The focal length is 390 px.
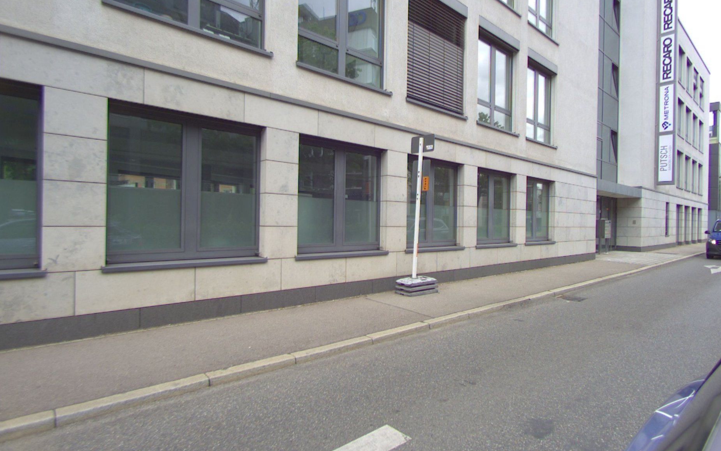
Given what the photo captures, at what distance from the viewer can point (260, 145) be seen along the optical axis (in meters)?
6.14

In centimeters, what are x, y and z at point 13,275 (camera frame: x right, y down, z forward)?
(-368, 51, 408)

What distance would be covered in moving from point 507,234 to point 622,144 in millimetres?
14253

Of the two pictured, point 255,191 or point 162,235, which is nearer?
point 162,235

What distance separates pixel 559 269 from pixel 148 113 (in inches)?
445

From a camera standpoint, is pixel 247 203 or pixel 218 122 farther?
pixel 247 203

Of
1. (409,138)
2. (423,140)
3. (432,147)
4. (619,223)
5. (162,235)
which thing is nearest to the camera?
(162,235)

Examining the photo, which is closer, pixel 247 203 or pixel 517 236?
pixel 247 203

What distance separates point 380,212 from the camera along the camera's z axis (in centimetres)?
795

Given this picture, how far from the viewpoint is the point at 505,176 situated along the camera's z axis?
11618 mm

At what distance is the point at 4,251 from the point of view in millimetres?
4224

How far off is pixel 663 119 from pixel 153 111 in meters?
26.2

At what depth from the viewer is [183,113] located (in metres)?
5.34

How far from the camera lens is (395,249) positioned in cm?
798

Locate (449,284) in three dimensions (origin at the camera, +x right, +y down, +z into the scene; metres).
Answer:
(1.98, 1.26, 8.72)

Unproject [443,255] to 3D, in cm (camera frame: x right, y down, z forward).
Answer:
(193, 66, 903)

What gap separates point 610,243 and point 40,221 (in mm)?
23257

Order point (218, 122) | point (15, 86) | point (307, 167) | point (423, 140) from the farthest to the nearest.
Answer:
point (307, 167)
point (423, 140)
point (218, 122)
point (15, 86)

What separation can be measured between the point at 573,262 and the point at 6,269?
15031mm

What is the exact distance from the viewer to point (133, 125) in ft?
22.4

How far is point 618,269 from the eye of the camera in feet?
40.4

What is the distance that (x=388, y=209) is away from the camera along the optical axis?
7.84 meters

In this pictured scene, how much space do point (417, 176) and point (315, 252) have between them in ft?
8.61
